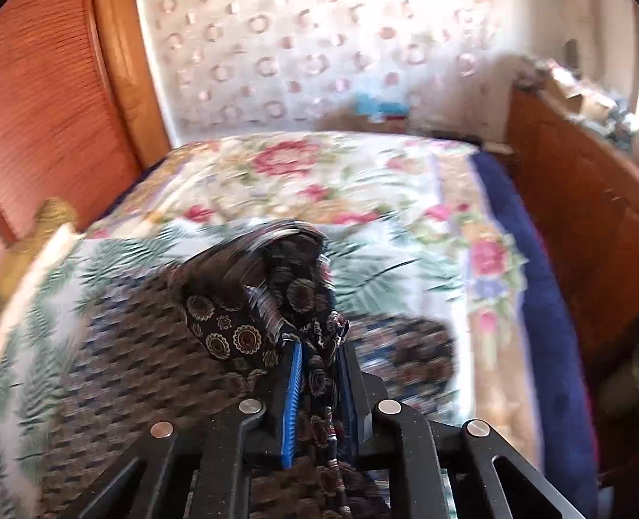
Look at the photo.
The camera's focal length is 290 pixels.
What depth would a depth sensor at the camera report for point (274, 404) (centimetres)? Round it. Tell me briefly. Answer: 8 centimetres.
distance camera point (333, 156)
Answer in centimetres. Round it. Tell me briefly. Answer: That's 108 centimetres.
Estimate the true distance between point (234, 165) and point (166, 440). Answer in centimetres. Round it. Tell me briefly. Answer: I get 118 centimetres.
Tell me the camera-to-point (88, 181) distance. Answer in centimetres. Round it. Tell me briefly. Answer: Depth: 90 centimetres.
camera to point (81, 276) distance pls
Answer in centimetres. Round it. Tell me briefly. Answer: It's 33 centimetres away.
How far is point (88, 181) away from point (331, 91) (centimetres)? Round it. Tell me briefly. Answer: My estimate is 141 centimetres.
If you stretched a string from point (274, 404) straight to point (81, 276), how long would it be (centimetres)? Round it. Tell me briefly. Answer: It comes to 43 centimetres.
